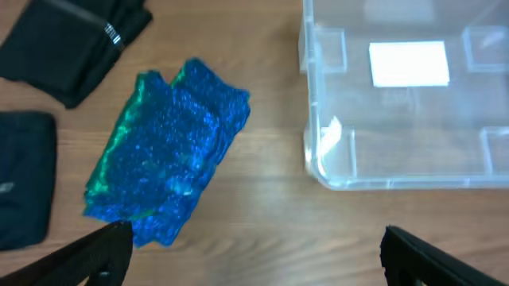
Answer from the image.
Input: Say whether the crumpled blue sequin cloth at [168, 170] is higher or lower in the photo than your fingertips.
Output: In the photo, the crumpled blue sequin cloth at [168, 170] appears higher than the fingertips.
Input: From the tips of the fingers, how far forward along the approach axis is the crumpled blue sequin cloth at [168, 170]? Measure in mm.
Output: 211 millimeters or so.
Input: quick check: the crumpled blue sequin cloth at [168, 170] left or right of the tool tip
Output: Left for the crumpled blue sequin cloth at [168, 170].
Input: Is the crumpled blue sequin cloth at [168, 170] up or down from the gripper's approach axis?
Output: It's down.
